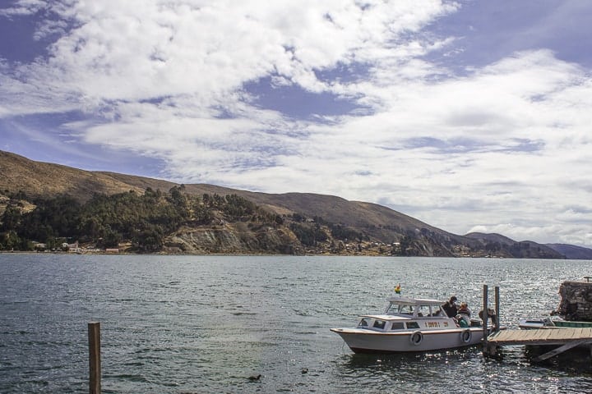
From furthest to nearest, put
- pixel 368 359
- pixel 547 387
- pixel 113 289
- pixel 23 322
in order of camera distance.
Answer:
pixel 113 289 > pixel 23 322 > pixel 368 359 > pixel 547 387

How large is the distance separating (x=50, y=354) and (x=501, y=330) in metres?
33.6

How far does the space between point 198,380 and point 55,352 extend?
11.8m

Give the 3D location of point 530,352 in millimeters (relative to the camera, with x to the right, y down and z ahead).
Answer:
(17426, 11567, 37500)

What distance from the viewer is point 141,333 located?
4178 centimetres

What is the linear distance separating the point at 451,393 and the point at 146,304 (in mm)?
42313

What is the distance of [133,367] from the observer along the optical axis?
31.2 metres

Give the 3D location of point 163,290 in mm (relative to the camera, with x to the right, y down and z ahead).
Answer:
(-20520, 14548, 78062)

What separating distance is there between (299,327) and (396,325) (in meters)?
13.7

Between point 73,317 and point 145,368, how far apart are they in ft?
72.9

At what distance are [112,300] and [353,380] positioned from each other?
144 feet

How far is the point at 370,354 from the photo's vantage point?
35219mm

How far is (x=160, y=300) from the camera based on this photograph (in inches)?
2571

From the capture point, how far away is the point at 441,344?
122 feet

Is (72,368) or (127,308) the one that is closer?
(72,368)

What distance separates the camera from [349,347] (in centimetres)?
3581

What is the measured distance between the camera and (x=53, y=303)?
5888cm

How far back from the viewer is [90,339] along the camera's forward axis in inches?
791

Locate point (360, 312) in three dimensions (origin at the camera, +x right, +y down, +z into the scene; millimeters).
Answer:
(7578, 13564, 59312)

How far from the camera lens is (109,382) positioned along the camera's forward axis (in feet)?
91.3

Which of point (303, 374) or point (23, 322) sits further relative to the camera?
point (23, 322)

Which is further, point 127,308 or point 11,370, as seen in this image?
point 127,308

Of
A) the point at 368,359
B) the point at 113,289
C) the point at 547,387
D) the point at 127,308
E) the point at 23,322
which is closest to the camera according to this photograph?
the point at 547,387
